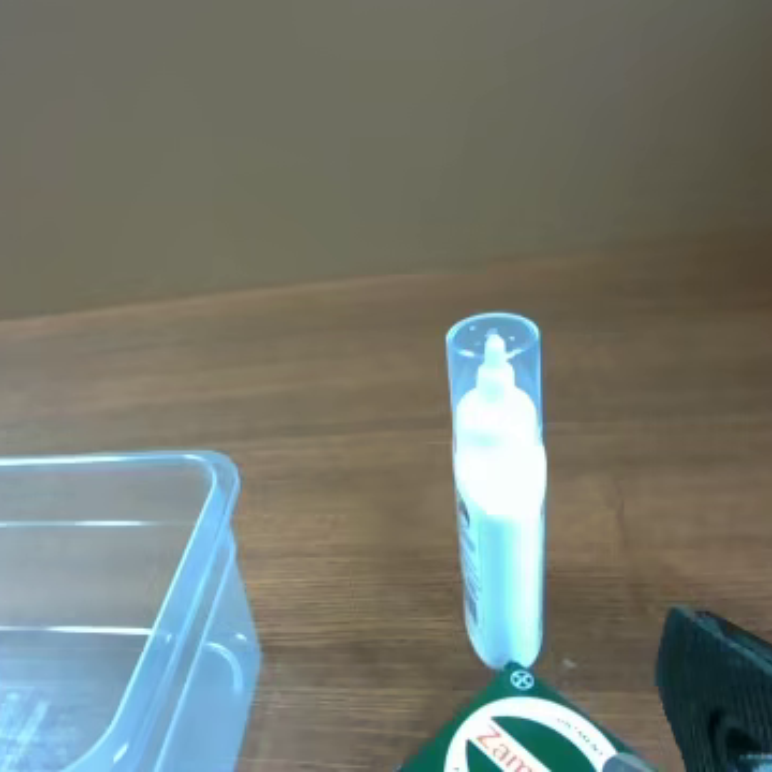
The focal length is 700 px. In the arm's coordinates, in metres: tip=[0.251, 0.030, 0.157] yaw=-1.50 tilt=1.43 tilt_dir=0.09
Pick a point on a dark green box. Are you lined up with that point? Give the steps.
Dark green box: at (524, 738)
Going straight down, the gripper lands: below the image
Error right in the image ≈ 0.036 m
Error up in the image ≈ 0.065 m
Image right, in the arm's axes = (cos(yaw), sin(yaw)) = (cos(-1.50), sin(-1.50)) = (0.071, -0.997)
Image up, in the arm's axes = (-sin(yaw), cos(yaw)) = (0.997, 0.071)
Move = error right * image right + error up * image up = 0.036 * (0.071, -0.997) + 0.065 * (0.997, 0.071) = (0.067, -0.031) m
Target = tip + move = (0.251, 0.030) + (0.067, -0.031) = (0.318, -0.001) m
Length of the move = sqrt(0.067^2 + (-0.031)^2) = 0.074 m
Lined up (within 0.02 m)? 0.074 >= 0.02, so no
